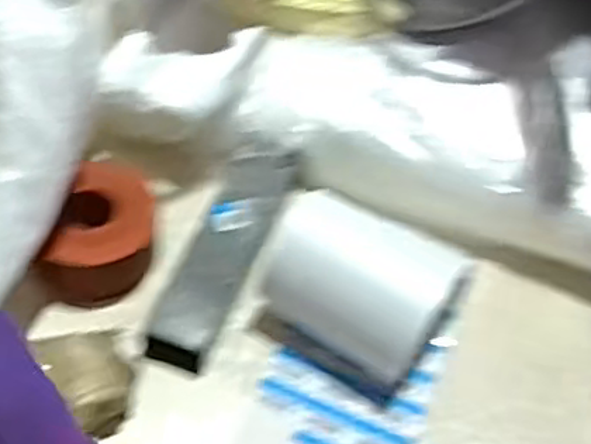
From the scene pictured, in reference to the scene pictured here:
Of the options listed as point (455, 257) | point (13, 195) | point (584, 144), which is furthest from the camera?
point (584, 144)

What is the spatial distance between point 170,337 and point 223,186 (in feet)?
0.475

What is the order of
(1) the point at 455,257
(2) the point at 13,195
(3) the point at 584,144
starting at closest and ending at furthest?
1. (2) the point at 13,195
2. (1) the point at 455,257
3. (3) the point at 584,144

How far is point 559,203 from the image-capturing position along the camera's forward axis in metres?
0.642

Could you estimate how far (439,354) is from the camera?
0.629m

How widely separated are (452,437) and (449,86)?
25.8 centimetres

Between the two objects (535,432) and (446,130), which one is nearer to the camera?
(535,432)

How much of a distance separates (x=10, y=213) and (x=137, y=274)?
12.6 centimetres

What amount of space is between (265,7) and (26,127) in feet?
0.844

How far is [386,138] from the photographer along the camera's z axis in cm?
67.3

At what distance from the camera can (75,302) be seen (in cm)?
60.9

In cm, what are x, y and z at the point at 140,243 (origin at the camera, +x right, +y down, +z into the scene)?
(-11.2, 1.5, 61.9)

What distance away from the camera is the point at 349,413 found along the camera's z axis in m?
0.590

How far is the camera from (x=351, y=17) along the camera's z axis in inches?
28.57

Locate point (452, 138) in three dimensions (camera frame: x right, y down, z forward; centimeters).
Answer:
(11.6, -6.2, 66.4)

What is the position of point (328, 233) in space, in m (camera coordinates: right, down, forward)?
(0.022, 0.008, 0.605)

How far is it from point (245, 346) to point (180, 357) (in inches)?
1.89

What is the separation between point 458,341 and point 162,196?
24.1 cm

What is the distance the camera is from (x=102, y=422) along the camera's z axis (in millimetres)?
548

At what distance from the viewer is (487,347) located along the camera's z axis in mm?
634

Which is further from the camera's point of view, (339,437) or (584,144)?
(584,144)

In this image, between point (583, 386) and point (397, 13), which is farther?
point (397, 13)

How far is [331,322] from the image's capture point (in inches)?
23.63
